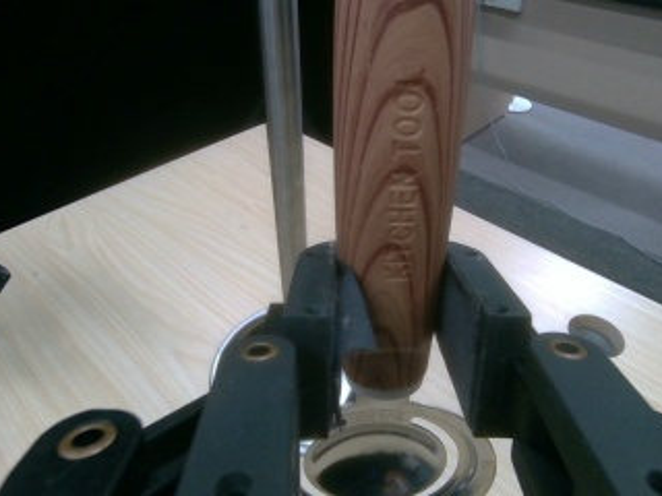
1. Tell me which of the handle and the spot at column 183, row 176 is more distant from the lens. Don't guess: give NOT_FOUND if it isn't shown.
The spot at column 183, row 176.
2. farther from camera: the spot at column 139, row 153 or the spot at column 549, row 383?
The spot at column 139, row 153 is farther.
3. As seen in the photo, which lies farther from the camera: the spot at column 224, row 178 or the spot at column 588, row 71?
The spot at column 588, row 71 lies farther out.
